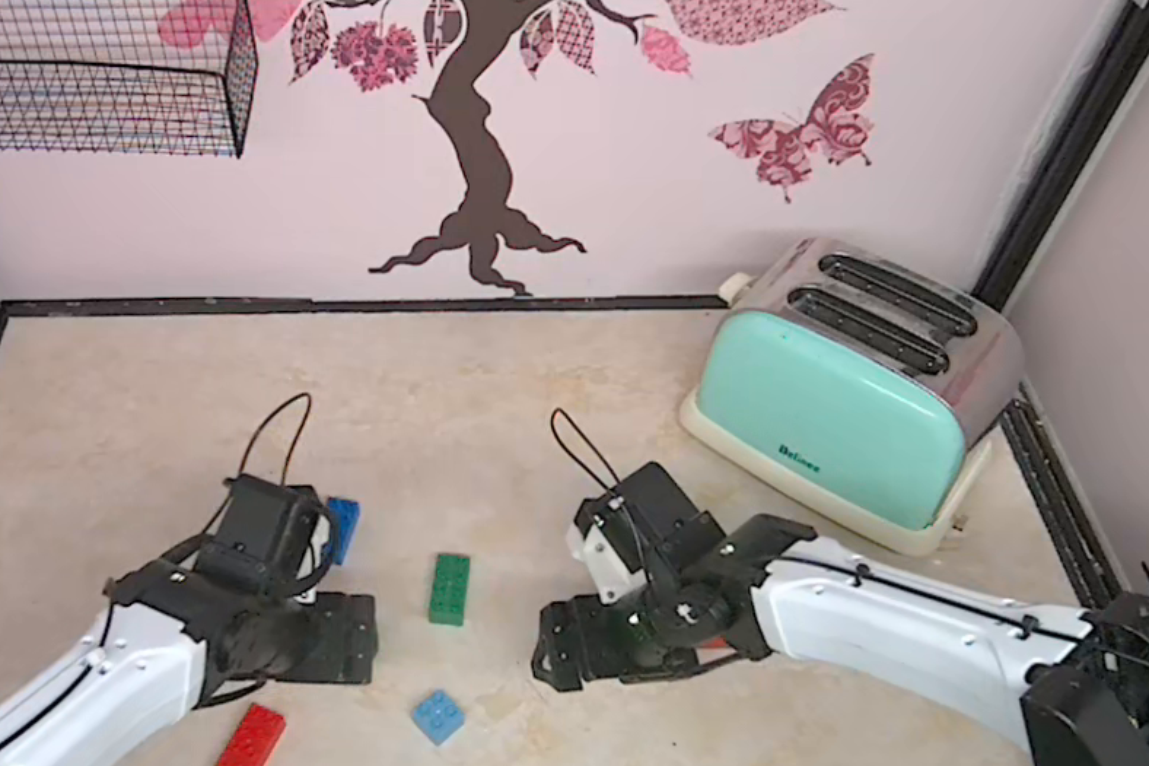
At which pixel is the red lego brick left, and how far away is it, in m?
(244, 757), 0.880 m
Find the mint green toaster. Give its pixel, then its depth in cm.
(874, 393), 92.5 cm
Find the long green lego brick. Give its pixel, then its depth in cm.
(451, 579), 99.1 cm
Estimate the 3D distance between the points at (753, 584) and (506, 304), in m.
0.680
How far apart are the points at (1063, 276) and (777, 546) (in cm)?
75.6
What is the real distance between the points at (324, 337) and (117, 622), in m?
0.662
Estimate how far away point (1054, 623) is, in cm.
51.2
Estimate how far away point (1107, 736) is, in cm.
46.2
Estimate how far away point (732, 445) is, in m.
1.074
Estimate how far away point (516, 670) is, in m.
0.948
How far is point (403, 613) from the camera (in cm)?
98.6
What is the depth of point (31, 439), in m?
1.116
